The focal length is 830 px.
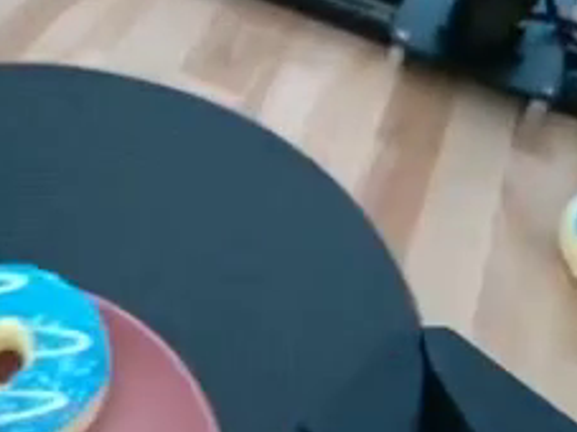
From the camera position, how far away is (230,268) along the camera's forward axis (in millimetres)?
436

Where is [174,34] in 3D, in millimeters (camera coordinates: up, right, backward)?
(123, -76, -565)

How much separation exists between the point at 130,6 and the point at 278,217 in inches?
8.13

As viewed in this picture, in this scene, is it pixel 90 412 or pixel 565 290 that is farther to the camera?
pixel 565 290

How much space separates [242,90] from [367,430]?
0.477 metres

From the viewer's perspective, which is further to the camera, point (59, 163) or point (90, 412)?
point (59, 163)

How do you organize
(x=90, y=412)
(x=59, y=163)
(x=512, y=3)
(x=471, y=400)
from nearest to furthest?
1. (x=471, y=400)
2. (x=90, y=412)
3. (x=59, y=163)
4. (x=512, y=3)

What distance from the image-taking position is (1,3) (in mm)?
550

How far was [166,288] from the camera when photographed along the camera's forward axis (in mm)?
420

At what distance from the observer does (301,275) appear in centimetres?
44.2

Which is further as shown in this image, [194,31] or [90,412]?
[194,31]

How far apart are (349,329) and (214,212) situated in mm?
101

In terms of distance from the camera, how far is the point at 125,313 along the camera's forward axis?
0.370 metres

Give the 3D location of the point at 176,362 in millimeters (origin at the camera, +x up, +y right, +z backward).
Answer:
(-63, -48, -361)

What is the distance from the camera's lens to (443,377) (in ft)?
0.285

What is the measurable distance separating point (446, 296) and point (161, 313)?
157 mm

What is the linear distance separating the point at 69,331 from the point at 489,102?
0.358 metres

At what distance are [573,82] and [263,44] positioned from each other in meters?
0.224

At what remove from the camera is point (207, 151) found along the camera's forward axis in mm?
493

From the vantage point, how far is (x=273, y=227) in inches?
18.17

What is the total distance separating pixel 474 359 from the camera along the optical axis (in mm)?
93

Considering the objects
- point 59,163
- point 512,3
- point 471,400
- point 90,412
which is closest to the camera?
point 471,400

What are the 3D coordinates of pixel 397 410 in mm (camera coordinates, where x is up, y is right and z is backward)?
(-19, 11, -78)
